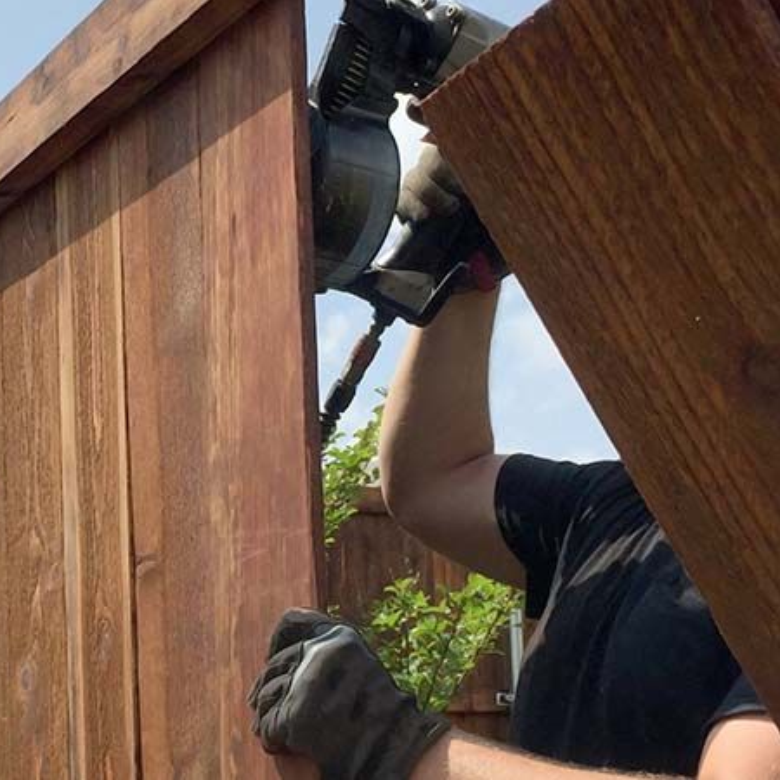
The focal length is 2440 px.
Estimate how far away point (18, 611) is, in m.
1.957
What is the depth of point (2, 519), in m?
1.990
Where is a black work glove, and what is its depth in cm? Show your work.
Position in the image: (444, 229)
Edges: (413, 167), (481, 290)
Size in the image = sqrt((481 - 413)**2 + (290 - 167)**2) = 141 px
Real size ~ 11.7 cm
Distance = focal length * real size / size in the image = 2440 * 11.7 / 141 = 202.5 cm
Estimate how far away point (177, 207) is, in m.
1.784
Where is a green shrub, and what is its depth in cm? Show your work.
Position in the image: (404, 604)
Edges: (331, 441), (463, 680)
Size in the image = sqrt((463 - 331)**2 + (680 - 441)**2) = 273 px
Real size ~ 41.8 cm
Distance = focal length * real size / size in the image = 2440 * 41.8 / 273 = 373.6 cm
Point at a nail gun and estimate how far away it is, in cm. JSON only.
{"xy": [368, 156], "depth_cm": 183.3}
